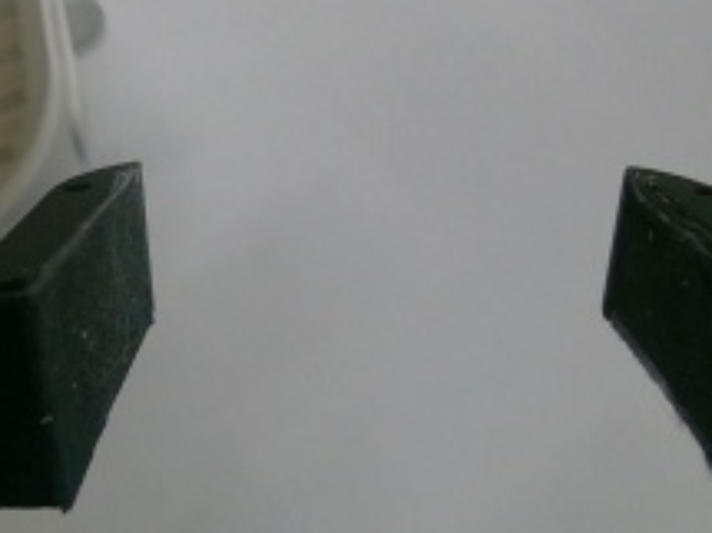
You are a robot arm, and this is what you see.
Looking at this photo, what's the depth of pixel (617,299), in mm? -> 110mm.
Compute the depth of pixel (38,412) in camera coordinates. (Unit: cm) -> 7.7cm.
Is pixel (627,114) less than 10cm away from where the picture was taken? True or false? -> False.
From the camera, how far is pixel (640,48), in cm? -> 32.9cm.
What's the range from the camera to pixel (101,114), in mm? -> 239mm.
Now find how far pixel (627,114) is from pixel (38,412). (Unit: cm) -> 28.3cm.
